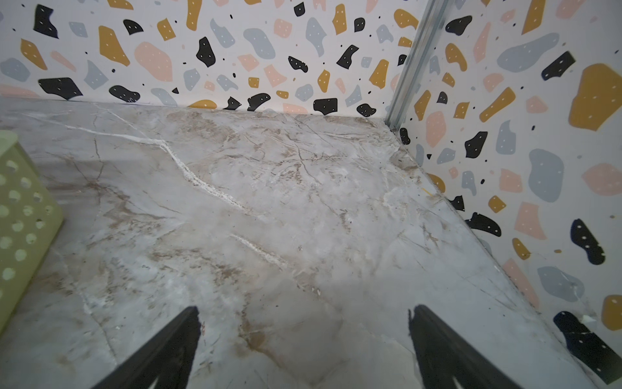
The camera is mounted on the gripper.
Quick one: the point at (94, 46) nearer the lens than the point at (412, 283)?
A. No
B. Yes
A. No

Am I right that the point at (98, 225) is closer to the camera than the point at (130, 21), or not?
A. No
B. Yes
B. Yes

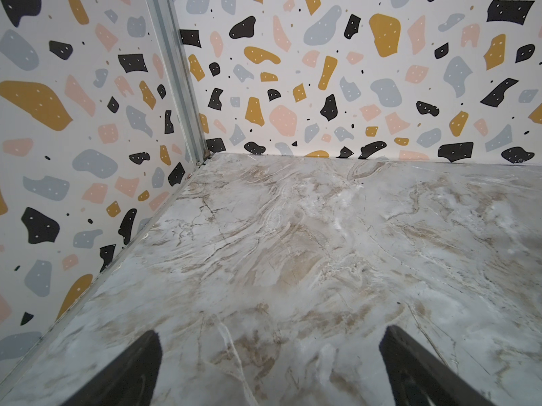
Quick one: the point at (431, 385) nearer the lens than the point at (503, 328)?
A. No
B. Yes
B. Yes

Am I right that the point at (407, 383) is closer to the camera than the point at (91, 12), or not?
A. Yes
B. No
A. Yes

